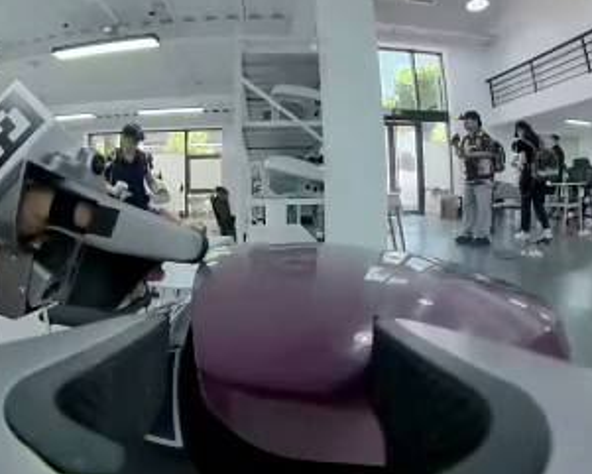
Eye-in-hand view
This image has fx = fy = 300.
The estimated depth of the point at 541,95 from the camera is 5.03 m.
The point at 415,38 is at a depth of 5.71 m.
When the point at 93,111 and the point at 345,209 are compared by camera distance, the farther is the point at 93,111.
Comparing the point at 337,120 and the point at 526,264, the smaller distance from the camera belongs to the point at 337,120.
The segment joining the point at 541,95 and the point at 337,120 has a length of 6.81 m.
